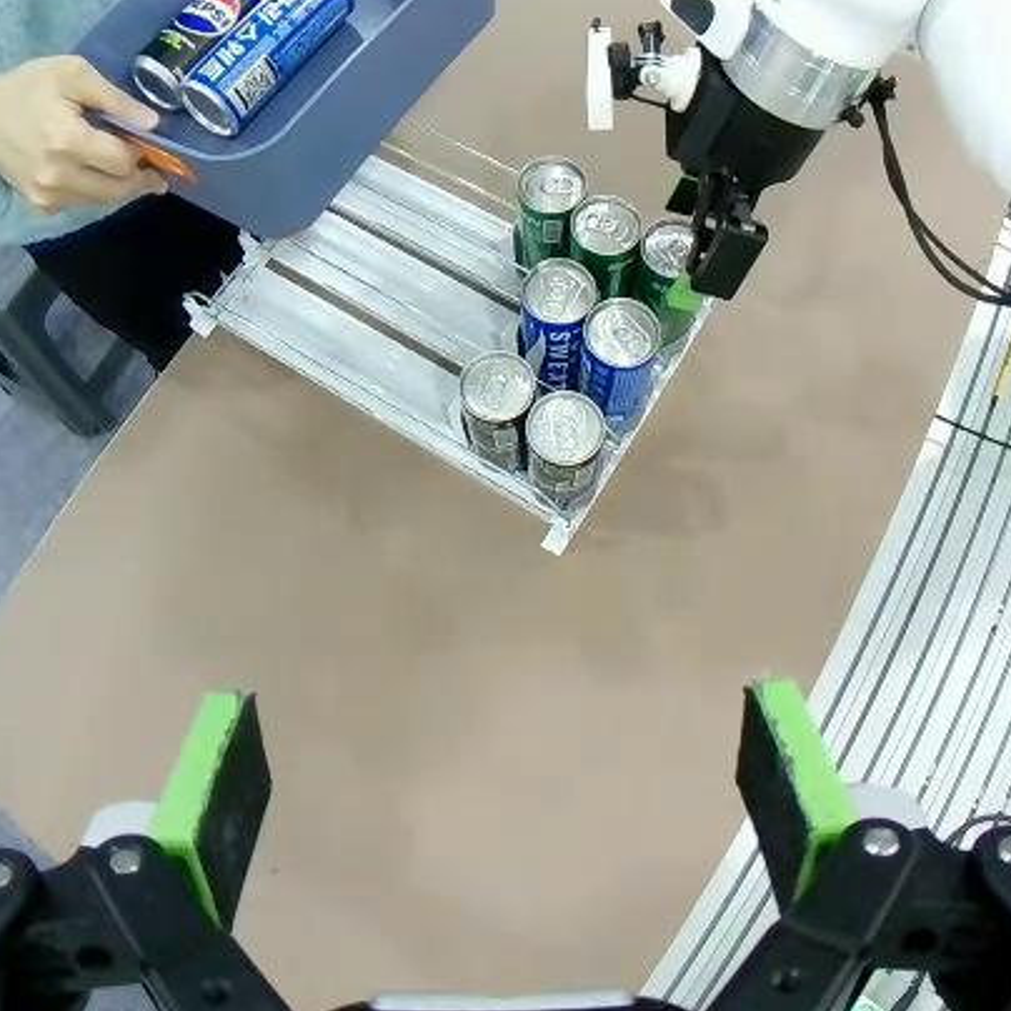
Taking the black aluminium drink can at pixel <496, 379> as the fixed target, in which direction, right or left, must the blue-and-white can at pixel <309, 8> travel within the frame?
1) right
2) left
1
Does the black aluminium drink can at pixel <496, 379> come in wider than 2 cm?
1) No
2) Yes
2
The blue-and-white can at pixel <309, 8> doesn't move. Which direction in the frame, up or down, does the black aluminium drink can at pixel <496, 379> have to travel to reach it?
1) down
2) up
2
